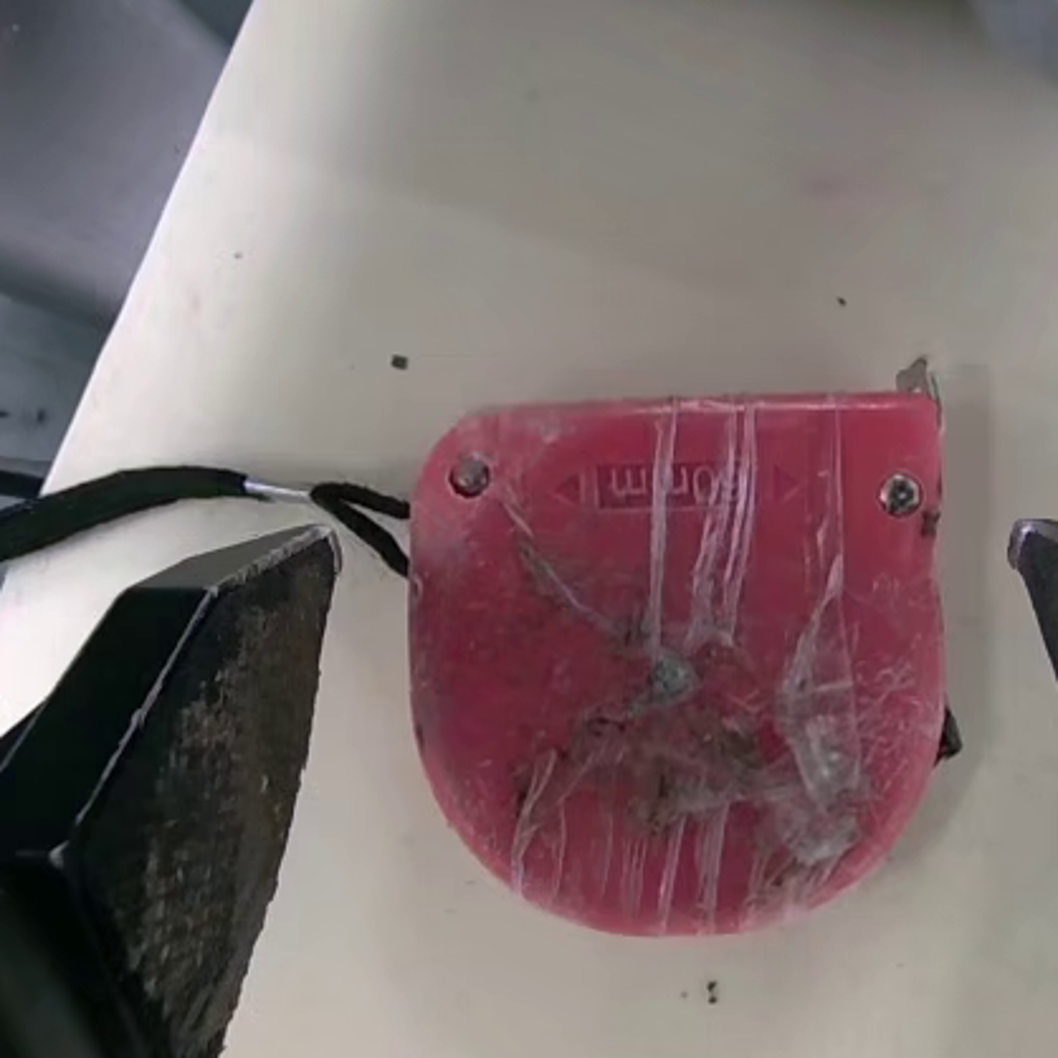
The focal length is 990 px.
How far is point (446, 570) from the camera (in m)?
0.099
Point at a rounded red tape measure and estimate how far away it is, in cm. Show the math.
Position in the image: (684, 651)
Edges: (670, 399), (695, 935)
Size in the image = √((695 − 670)² + (935 − 399)²) = 537 px
Physical size ≈ 5.1 cm
Distance = focal length × physical size / size in the image = 990 × 5.1 / 537 = 9.4 cm
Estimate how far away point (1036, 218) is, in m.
0.119
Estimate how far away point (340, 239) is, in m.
0.122
